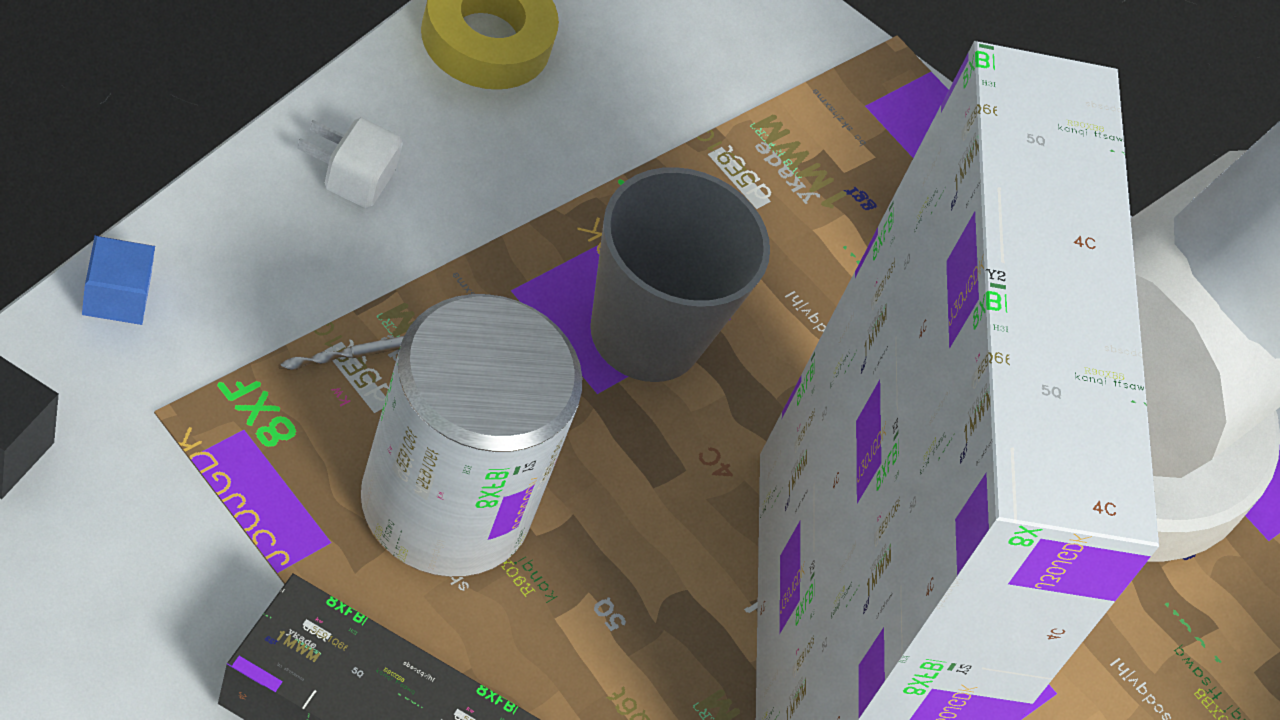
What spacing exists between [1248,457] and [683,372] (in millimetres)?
261

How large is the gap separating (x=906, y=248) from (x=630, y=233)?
0.698 ft

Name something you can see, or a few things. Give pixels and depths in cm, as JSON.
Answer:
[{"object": "block", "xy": [118, 280], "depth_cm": 109.4}, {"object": "can", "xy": [469, 434], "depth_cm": 99.1}]

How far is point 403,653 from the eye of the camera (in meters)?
1.012

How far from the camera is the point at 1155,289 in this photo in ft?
3.457

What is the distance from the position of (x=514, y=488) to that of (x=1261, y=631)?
1.204 feet

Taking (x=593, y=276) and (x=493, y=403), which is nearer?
(x=493, y=403)

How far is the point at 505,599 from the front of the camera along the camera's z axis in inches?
42.52

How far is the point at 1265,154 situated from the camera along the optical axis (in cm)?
101.9

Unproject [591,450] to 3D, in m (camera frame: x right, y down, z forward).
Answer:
(-0.021, 0.040, 1.132)

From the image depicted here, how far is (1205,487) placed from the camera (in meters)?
1.156

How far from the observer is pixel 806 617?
102.0 centimetres

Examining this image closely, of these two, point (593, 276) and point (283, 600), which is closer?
point (283, 600)

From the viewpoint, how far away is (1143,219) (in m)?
1.100

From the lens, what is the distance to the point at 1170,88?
232.7 cm

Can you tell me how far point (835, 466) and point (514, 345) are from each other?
136 millimetres

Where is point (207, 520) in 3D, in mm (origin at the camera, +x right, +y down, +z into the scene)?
(-180, 67, 1070)
